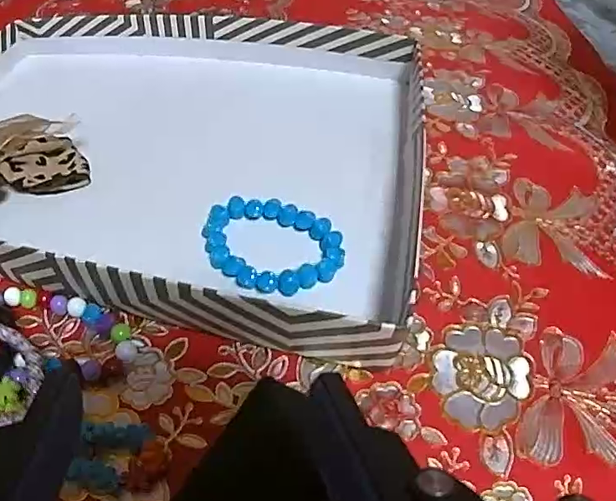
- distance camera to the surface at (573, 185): 292 millimeters.
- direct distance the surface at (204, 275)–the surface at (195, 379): 53 millimeters.
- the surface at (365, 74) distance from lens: 350 millimeters.
